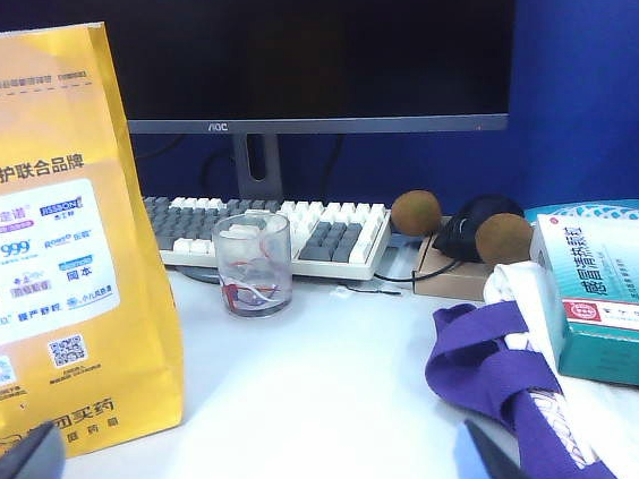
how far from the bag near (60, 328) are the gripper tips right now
26.5 centimetres
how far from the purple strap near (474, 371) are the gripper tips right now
31.0 centimetres
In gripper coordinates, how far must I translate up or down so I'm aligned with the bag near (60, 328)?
down 13.7 centimetres
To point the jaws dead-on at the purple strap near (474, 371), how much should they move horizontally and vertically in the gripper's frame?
right 12.4 centimetres and down 20.0 centimetres
